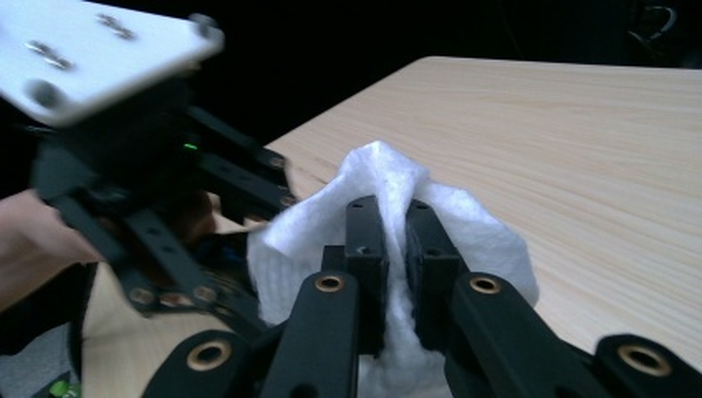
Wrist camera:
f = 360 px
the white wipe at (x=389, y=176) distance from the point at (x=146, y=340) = 11 inches
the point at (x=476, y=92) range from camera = 18 inches
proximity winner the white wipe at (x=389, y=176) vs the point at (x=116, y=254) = The white wipe at (x=389, y=176)
